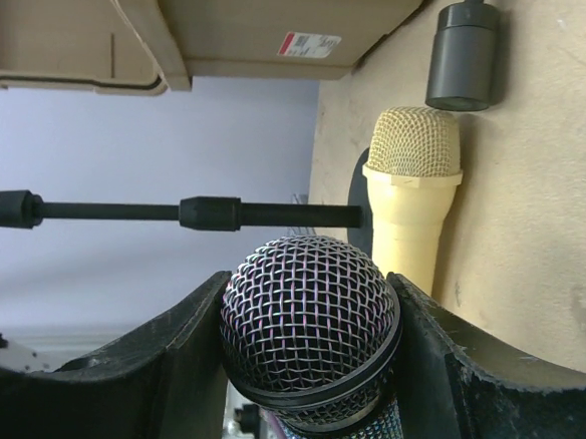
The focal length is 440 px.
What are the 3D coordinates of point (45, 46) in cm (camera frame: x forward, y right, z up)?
(46.4, -25.4, 17.8)

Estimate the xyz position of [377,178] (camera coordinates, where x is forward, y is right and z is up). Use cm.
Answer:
(21.1, 4.1, 2.0)

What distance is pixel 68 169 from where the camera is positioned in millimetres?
673

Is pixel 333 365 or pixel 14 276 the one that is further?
pixel 14 276

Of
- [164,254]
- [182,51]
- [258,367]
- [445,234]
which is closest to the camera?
[258,367]

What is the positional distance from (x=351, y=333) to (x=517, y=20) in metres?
0.154

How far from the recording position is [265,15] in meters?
0.267

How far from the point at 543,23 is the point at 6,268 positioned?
82.1 cm

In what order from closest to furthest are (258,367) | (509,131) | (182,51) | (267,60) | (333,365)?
(258,367) < (333,365) < (509,131) < (182,51) < (267,60)

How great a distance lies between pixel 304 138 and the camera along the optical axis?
69.4cm

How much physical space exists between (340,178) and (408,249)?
26.0cm

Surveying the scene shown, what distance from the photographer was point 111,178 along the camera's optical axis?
688 millimetres

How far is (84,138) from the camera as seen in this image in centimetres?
65.7

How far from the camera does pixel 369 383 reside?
0.090m

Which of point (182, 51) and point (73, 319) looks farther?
point (73, 319)

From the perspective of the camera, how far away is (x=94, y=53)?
1.533 ft

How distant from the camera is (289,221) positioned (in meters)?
0.323

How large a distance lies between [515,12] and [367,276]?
0.466 ft

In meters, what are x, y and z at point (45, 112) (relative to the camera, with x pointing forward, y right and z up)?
(0.635, -0.349, 0.151)

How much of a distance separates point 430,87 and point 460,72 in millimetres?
15

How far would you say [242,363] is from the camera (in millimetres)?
76

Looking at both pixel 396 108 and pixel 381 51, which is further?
pixel 381 51

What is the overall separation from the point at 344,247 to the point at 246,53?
0.885 ft
